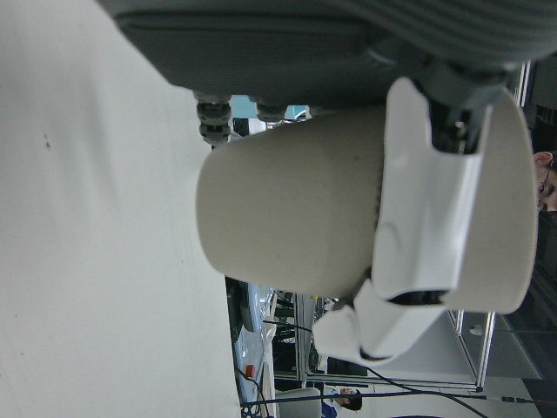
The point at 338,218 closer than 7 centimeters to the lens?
no
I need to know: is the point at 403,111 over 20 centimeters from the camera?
no
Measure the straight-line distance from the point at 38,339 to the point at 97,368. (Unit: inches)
2.9 inches
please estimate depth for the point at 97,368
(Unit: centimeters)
31.1 centimeters
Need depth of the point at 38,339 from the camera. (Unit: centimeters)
25.1 centimeters
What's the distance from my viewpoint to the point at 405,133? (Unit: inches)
3.1 inches
